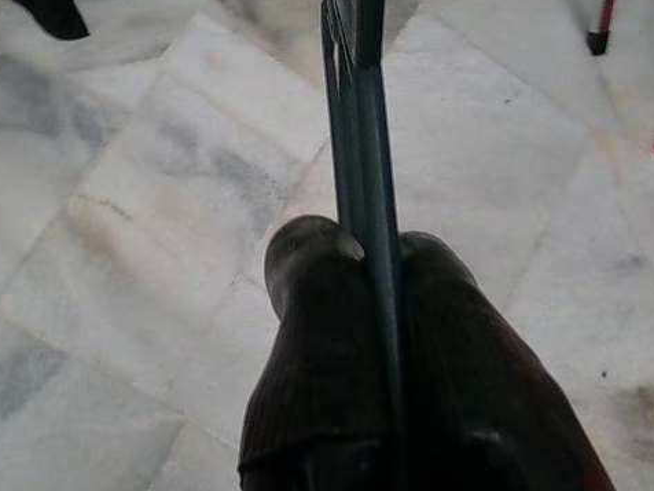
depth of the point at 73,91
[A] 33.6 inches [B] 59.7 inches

A

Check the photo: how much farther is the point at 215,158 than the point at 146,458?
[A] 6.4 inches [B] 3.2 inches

A

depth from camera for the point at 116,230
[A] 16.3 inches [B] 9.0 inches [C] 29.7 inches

C

